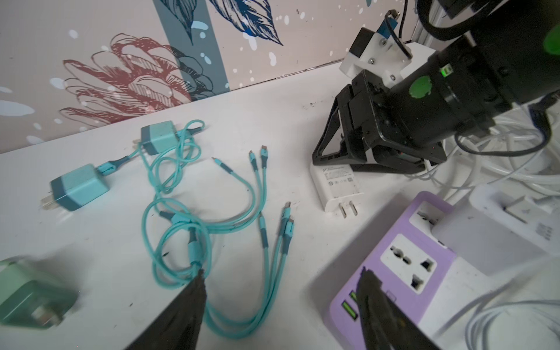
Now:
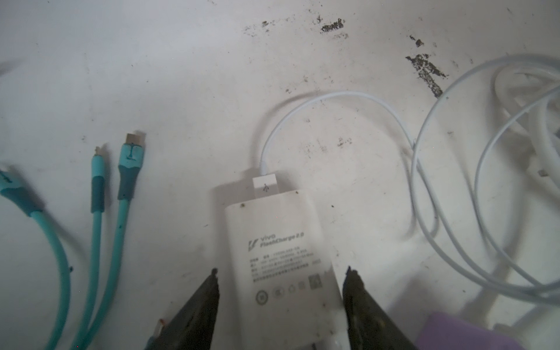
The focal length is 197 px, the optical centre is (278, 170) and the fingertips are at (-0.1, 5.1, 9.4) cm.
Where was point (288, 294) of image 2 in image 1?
[340, 182]
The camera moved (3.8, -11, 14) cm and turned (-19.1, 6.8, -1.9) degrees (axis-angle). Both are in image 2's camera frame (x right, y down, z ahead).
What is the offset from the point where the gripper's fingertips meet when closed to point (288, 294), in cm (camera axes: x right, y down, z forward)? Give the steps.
In image 1: (340, 182)
Lens distortion: small
With the camera's turn undone = (340, 182) rotated by (19.1, -6.8, 1.9) degrees = (317, 117)
Disparity in y = 117 − 294 = -177 px
Pixels from centre = 117 − 170 = -53 px
Depth = (focal length × move down − pixels from centre × move ahead) ÷ disparity = (197 × (-11) − (-53) × 14) ÷ (-177) = (-2167 − (-742)) ÷ (-177) = -1425 ÷ (-177) = 8.1 cm
Right of the camera ≈ 0.4 cm
Down from the camera ≈ 4.8 cm
Offset = (right, down, depth) − fingertips = (0.4, 4.8, 8.1) − (-0.1, 5.1, 9.4) = (0.5, -0.3, -1.3) cm
Between the fingers? yes
